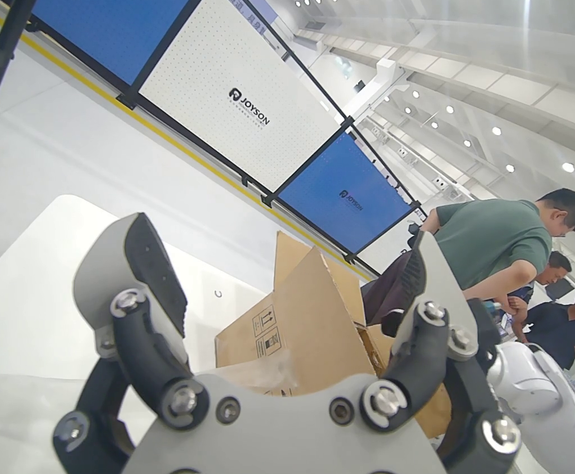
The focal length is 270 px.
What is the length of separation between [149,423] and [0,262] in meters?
0.281

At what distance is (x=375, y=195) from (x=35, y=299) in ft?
9.897

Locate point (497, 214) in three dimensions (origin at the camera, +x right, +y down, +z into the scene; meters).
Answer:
(1.009, -0.108, 1.270)

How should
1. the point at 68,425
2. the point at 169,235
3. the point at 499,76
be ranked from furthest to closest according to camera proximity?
the point at 499,76 → the point at 169,235 → the point at 68,425

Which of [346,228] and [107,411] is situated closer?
[107,411]

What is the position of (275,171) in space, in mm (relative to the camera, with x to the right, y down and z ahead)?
(-111, -632, 2587)

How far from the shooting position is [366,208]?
310.0 cm

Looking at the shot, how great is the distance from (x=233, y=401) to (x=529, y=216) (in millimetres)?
1608

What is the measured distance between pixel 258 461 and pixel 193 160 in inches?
92.36

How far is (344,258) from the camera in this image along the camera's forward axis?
3515mm

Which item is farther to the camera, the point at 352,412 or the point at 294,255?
the point at 294,255

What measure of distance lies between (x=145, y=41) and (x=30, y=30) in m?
0.778

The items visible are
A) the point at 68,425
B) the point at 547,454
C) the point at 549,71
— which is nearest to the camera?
the point at 68,425

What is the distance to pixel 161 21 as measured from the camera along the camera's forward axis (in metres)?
1.651

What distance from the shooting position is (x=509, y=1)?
3.594 meters

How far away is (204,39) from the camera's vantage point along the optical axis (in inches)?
69.44

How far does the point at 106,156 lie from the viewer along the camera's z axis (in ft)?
4.739

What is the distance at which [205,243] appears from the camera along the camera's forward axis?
5.456ft

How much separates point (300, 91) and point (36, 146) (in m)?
1.778

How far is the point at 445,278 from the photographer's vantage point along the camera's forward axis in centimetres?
9.6

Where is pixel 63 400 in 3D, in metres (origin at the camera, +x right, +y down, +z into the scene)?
(-0.252, 0.185, 0.292)

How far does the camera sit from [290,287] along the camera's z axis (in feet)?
1.340

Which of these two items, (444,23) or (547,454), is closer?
(547,454)
